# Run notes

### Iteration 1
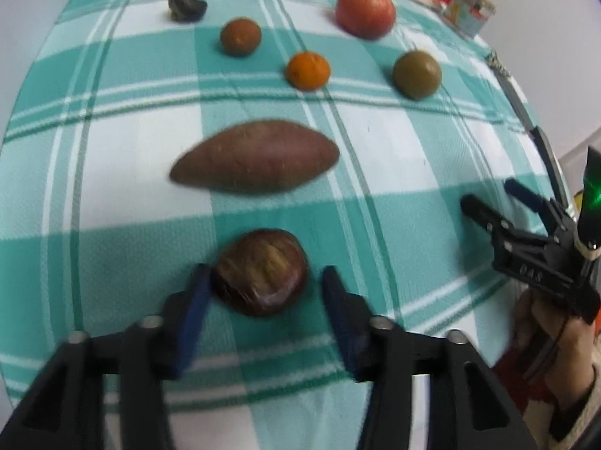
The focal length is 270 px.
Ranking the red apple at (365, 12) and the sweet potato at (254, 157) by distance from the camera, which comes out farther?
The red apple.

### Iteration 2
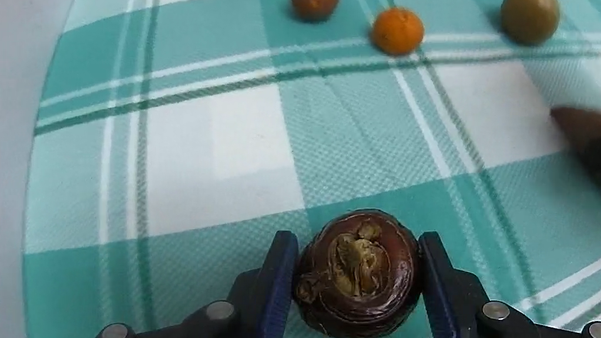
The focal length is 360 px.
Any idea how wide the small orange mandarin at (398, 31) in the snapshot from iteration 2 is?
About 1.3 inches.
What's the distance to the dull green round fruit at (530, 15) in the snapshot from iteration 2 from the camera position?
About 9.1 inches.
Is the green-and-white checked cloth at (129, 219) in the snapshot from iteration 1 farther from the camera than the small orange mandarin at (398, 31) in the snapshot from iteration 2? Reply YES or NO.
NO.
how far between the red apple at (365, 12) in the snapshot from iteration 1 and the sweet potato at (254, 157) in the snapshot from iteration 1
About 8.6 inches.
